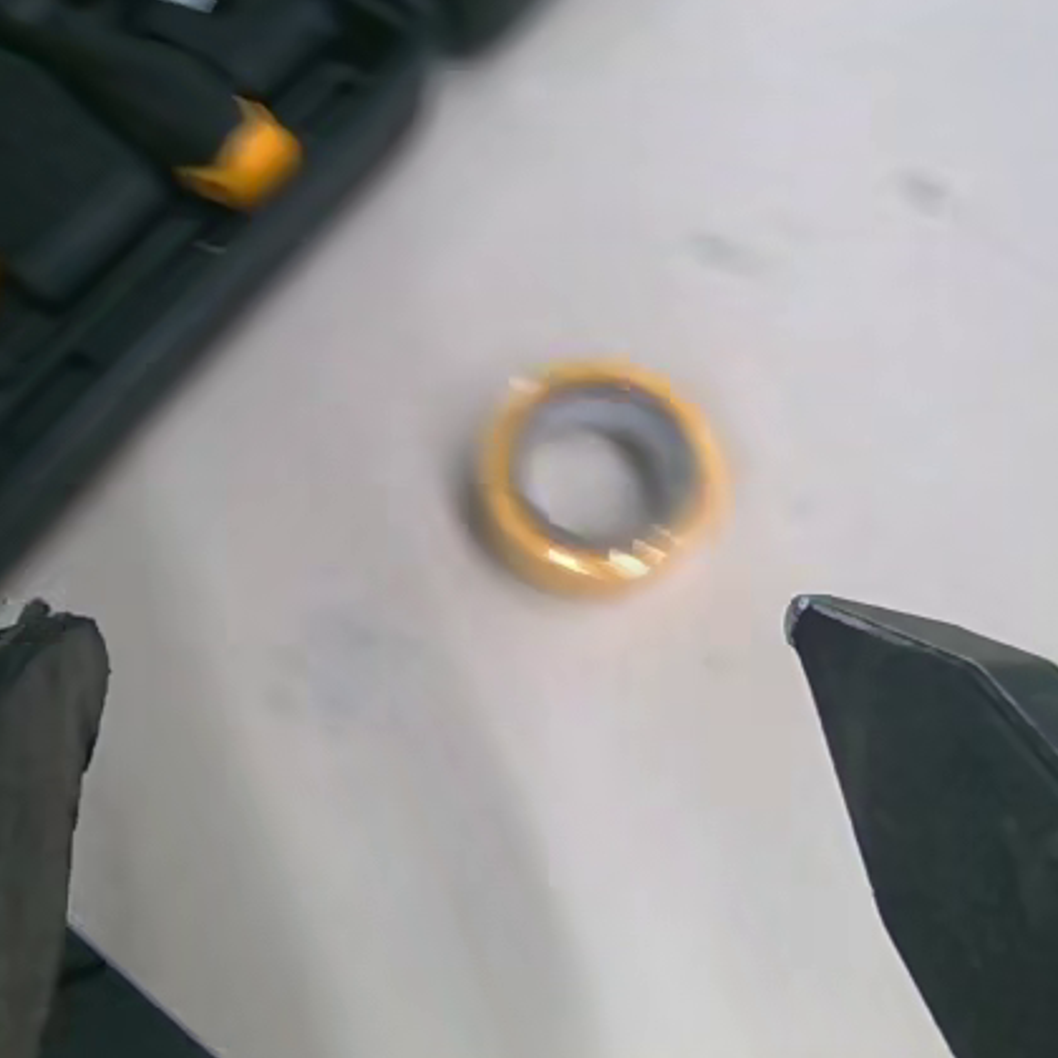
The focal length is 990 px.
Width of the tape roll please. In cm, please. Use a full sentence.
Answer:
The physical width of the tape roll comes out to 4.4 cm.
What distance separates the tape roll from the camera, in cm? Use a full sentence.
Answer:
The camera sees the tape roll at a depth of 18.5 cm.
